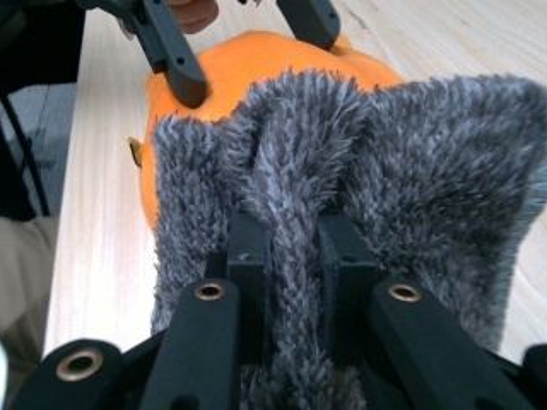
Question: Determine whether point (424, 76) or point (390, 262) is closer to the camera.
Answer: point (390, 262)

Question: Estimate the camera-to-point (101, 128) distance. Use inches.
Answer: around 10.8in

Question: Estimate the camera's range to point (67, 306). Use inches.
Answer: around 7.2in

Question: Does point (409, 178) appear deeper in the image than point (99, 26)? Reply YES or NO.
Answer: NO

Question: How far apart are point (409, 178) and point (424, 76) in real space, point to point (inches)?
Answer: around 9.5in

